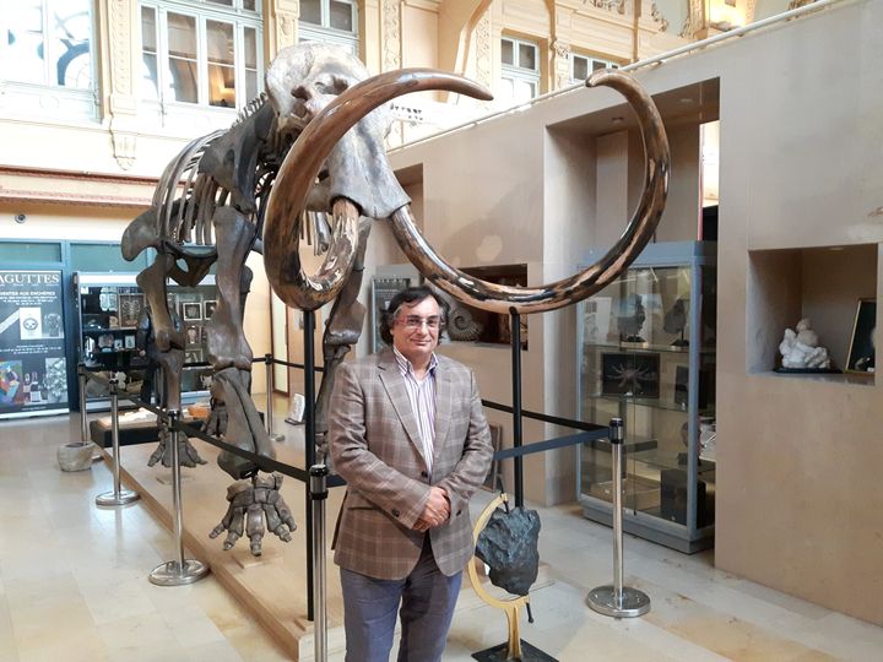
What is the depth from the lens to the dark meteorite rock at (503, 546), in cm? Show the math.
Edge pixels: (516, 506), (516, 595)
Actual size across the line of sight ≈ 35.6 cm
Size in the image = 595 - 506 = 89 px
Focal length ≈ 700 px
Distance from the camera = focal length × actual size / size in the image = 700 × 35.6 / 89 = 280.0 cm
